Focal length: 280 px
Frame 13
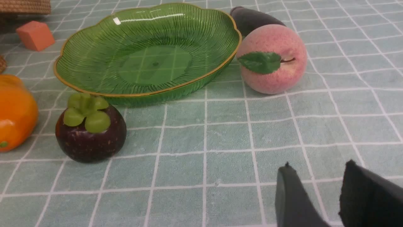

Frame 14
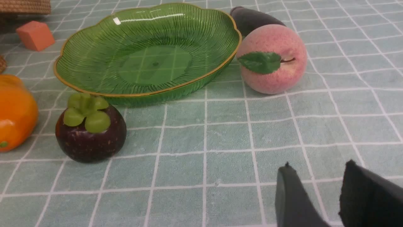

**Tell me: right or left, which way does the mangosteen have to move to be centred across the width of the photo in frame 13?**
Right.

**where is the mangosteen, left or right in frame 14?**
Left.

